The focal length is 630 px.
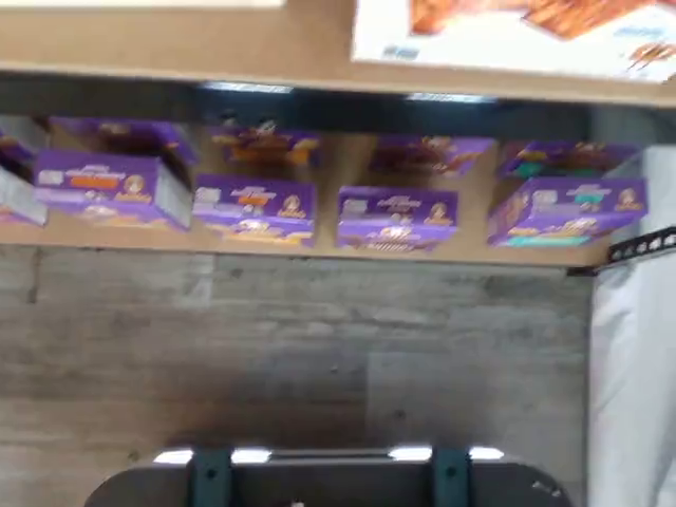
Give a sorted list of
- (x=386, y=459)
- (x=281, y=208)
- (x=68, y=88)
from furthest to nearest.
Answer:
(x=281, y=208) → (x=386, y=459) → (x=68, y=88)

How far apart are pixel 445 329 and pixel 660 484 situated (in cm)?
38.1

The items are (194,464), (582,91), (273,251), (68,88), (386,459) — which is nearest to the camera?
(582,91)

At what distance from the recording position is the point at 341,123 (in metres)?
0.340

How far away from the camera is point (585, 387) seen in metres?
0.997

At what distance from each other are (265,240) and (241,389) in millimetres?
250

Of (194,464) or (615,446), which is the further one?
(615,446)

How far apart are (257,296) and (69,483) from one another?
391 mm

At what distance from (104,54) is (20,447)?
2.822 feet

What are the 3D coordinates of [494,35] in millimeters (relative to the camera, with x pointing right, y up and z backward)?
(58, 90, -252)

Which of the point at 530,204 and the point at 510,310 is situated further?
the point at 510,310

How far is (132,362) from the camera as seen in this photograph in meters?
0.979

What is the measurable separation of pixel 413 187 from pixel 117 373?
530 millimetres

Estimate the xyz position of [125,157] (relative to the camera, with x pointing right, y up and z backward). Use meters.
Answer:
(-0.254, 0.122, -0.733)

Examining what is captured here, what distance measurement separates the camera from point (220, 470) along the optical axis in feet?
2.033

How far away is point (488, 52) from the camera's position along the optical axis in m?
0.268

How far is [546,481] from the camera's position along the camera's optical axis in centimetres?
65.8

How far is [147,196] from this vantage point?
73.0 cm

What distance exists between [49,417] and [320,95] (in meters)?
0.842

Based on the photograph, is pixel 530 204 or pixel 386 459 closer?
pixel 386 459

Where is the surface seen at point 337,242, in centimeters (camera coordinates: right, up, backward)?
(-1.3, 3.1, -88.4)

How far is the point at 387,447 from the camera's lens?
977 millimetres

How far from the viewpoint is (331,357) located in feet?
3.247
